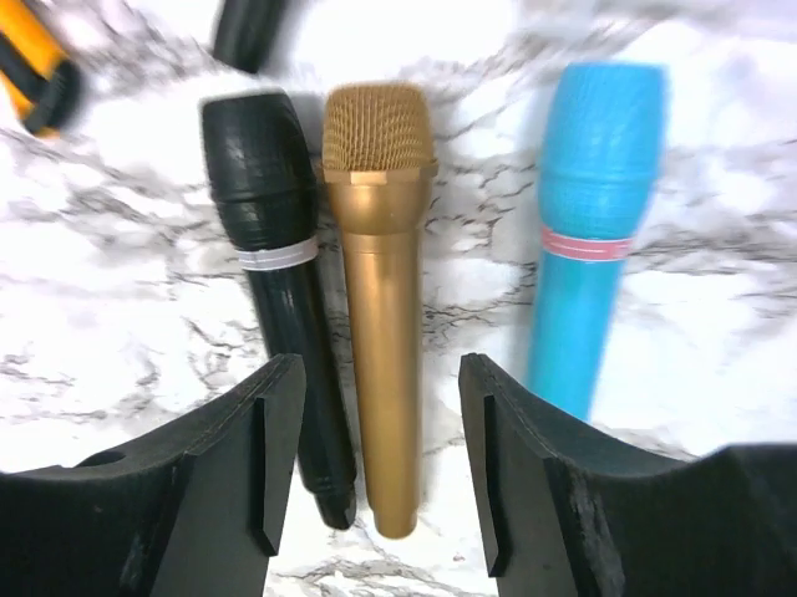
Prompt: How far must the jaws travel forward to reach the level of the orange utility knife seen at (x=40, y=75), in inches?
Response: 5.3 in

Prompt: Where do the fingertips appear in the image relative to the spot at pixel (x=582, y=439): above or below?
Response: above

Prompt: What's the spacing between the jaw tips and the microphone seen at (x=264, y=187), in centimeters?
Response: 9.4 cm

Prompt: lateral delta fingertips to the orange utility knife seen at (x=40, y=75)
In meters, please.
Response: 0.152 m to the left

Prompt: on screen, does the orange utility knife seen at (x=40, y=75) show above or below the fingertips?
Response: above

